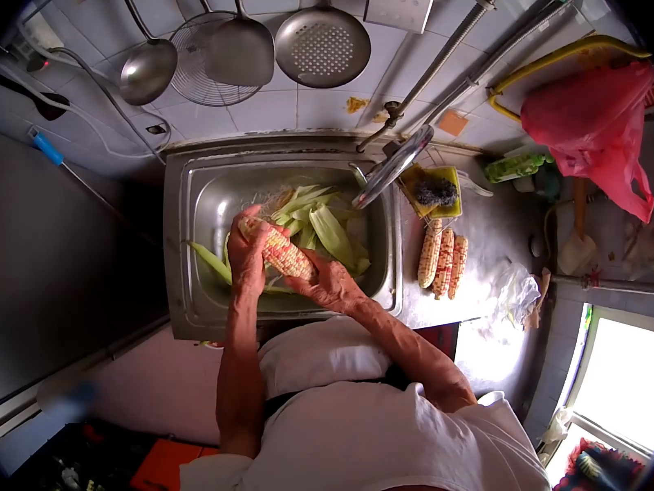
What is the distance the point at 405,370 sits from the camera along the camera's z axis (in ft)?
1.277

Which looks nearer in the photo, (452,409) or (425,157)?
(452,409)

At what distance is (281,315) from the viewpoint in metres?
0.641

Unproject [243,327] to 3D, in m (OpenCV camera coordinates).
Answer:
(-0.139, 0.134, 0.385)

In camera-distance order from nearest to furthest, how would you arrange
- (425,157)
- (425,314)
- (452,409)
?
(452,409) < (425,157) < (425,314)

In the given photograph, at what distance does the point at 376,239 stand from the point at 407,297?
0.644 ft

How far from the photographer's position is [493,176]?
0.690 metres

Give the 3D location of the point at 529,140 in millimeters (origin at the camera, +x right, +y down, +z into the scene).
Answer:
(579, -306, 496)

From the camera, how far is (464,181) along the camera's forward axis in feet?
2.198

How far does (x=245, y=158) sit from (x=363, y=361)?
553 mm

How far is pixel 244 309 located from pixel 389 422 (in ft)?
0.922

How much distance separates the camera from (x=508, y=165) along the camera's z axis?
0.605m

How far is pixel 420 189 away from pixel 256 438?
53.5 centimetres

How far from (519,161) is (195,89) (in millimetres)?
810

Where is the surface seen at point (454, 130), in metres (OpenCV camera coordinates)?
(0.315, -0.287, 0.516)

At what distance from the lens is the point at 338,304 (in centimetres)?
40.9

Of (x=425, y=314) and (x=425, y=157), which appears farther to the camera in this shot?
(x=425, y=314)

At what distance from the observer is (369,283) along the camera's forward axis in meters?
0.715

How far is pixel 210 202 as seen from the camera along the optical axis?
0.687 meters

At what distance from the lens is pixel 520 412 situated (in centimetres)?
74.0

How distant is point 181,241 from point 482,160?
3.223 feet

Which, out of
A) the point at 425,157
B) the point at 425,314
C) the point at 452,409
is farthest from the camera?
the point at 425,314
